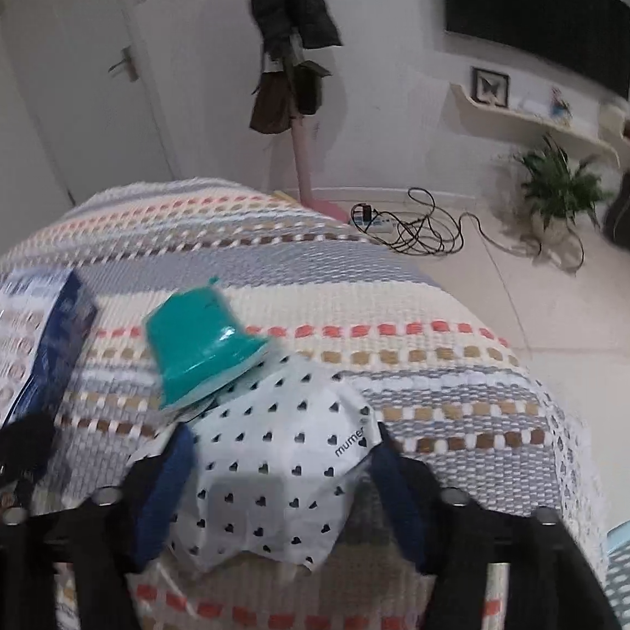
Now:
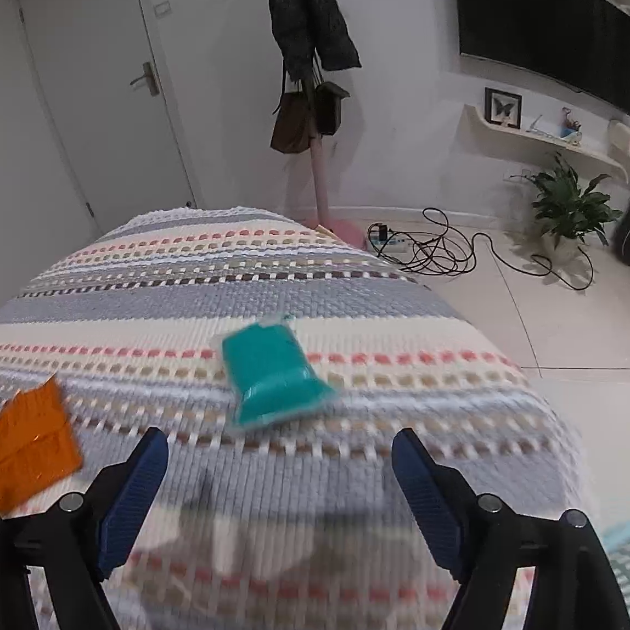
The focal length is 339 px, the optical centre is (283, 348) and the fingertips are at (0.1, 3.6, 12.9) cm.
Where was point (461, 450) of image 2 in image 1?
[428, 441]
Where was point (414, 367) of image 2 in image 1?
[372, 341]
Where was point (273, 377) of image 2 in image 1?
[191, 351]
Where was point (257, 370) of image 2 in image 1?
[174, 344]
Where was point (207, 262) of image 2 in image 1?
[150, 234]
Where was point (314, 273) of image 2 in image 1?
[261, 238]
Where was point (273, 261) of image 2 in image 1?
[218, 228]
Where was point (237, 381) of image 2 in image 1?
[156, 357]
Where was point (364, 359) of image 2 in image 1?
[310, 332]
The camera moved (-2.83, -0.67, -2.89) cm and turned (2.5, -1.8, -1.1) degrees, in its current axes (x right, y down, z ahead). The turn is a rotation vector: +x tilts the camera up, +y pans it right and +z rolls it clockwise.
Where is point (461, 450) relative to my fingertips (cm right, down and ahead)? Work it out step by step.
Match in image 1: (428, 441)
Lens distortion: too large to triangulate
Depth ≈ 14.7 cm
Right of the camera ≈ 8.9 cm
Down from the camera ≈ 5.1 cm
Offset = (right, down, depth) - fingertips = (8.9, 5.1, 14.7) - (0.1, 3.6, 12.9) = (8.8, 1.5, 1.8) cm
Between the fingers? no
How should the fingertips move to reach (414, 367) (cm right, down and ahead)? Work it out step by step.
Match in image 1: (372, 341)
Lens distortion: too large to triangulate
Depth ≈ 18.0 cm
Right of the camera ≈ 7.3 cm
Down from the camera ≈ 1.1 cm
Offset = (right, down, depth) - fingertips = (7.3, 1.1, 18.0) - (0.1, 3.6, 12.9) = (7.2, -2.5, 5.1) cm
Between the fingers? no
